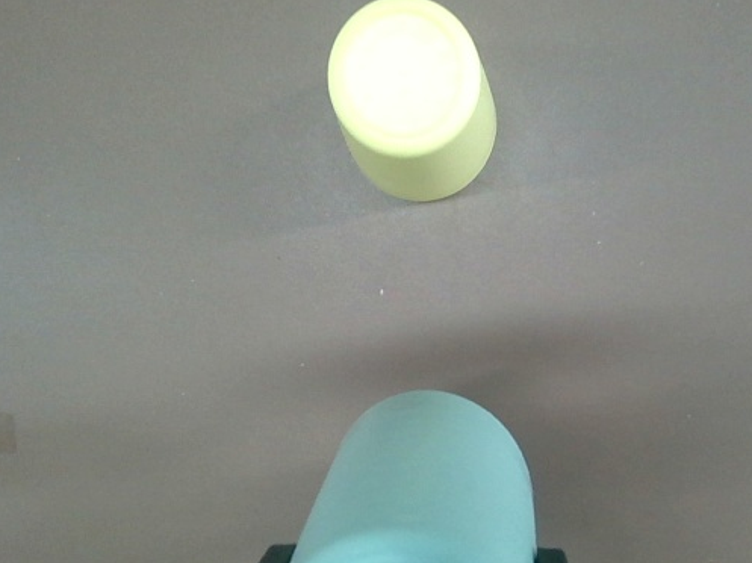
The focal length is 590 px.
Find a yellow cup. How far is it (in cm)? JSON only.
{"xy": [410, 91], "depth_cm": 21.2}
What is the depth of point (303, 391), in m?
0.319
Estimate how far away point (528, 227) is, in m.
0.301
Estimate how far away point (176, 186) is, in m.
0.301
